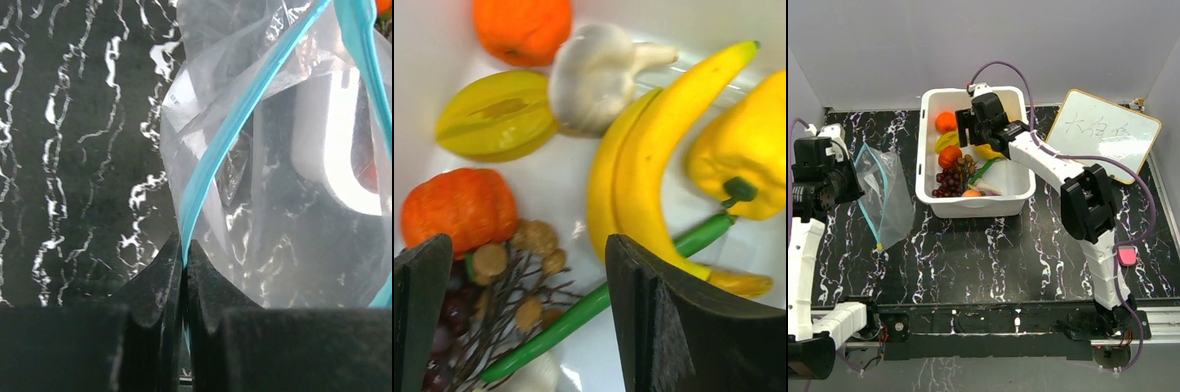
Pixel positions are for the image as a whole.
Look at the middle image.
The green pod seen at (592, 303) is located 12.2 centimeters from the end effector's fingertips.
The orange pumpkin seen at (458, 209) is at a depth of 21.3 centimeters.
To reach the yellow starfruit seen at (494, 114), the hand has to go left.
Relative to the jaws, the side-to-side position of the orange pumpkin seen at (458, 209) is 4.4 centimeters left.
